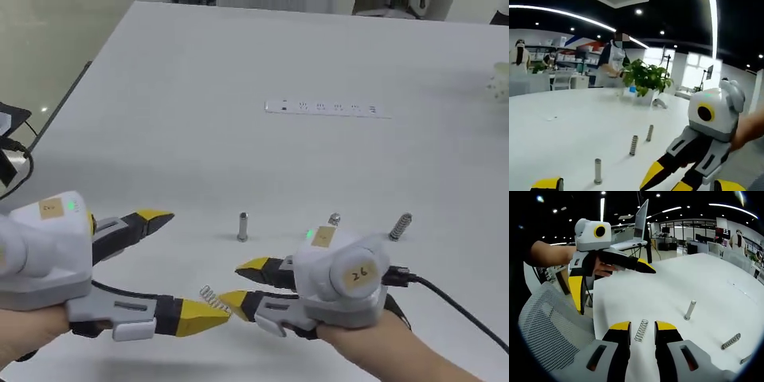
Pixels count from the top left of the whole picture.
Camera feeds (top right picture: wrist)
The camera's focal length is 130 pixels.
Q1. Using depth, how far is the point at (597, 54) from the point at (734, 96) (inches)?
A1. ~226.6 inches

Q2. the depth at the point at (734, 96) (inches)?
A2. ~5.3 inches

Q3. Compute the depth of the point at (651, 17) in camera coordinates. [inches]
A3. ~141.4 inches

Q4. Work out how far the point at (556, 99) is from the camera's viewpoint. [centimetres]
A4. ~74.0 centimetres

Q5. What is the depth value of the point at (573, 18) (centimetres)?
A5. ~392.0 centimetres

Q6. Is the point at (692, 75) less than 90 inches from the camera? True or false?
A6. false

